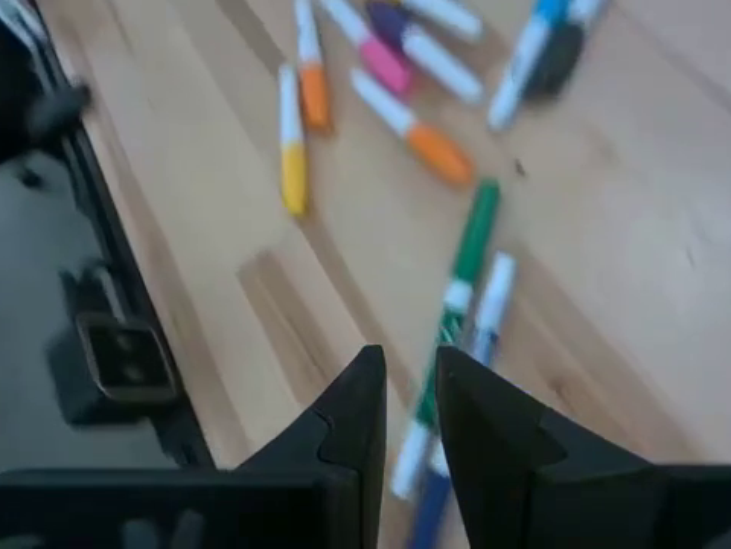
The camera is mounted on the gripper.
### Find out if pixel [247, 124] is farther than 100 mm from the camera
(Y/N)
Y

### Work out how far the green marker near [460, 298] is from pixel [538, 28]. In millimeters, please.
125 mm

### Can you see whether the green marker near [460, 298] or pixel [480, 401] is farther from the camera?
the green marker near [460, 298]

### How long would a straight line from pixel [422, 404] to pixel [600, 223] be (millimeters)?
103 mm

### is pixel [213, 192] nearer to camera compared to pixel [625, 321]
(Y/N)
N

### How far into the scene is pixel [600, 223], counting from the camera (millimeters)?
199 mm

